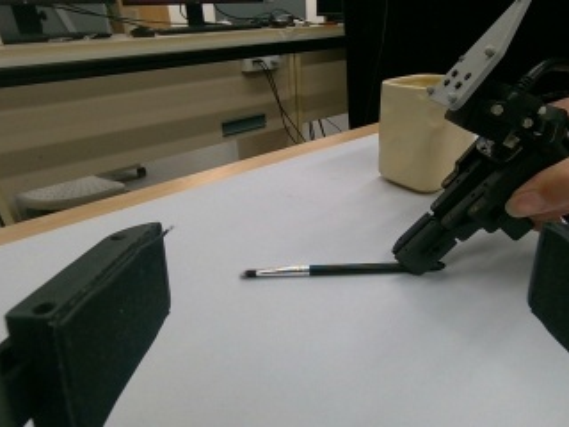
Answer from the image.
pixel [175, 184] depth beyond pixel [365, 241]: 19.4 cm
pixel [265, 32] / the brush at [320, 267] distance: 140.5 cm
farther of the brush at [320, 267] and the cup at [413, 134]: The cup
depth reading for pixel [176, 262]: 32.5 cm
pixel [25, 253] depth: 35.4 cm
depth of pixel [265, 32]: 148.6 cm
